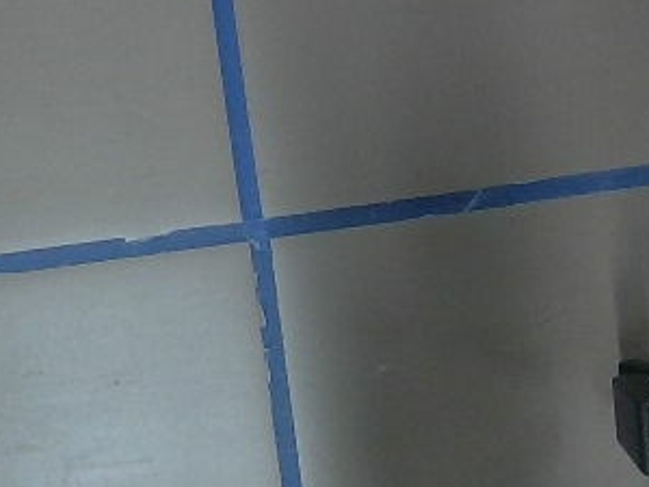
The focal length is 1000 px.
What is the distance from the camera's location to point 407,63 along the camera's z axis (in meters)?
0.480

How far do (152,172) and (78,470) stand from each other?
15.2cm

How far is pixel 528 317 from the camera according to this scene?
488 millimetres

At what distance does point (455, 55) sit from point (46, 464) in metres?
0.279

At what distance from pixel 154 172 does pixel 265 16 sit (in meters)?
0.089

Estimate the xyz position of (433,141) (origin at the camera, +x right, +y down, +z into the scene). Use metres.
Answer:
(0.051, -0.047, 0.482)

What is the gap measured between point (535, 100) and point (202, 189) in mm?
161

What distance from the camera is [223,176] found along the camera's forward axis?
0.480m

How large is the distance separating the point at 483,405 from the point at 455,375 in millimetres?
20

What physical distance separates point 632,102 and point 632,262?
75 mm

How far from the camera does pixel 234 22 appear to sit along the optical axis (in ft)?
1.563

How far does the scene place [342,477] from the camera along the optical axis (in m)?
0.489

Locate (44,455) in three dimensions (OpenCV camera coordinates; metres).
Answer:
(-0.139, 0.105, 0.483)

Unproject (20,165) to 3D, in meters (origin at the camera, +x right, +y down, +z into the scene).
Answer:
(-0.145, -0.037, 0.476)

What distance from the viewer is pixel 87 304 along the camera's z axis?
1.575 feet

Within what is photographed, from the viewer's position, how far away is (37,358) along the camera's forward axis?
48.1 centimetres

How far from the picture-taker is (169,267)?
0.481 m

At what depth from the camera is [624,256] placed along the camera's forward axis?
48.8cm
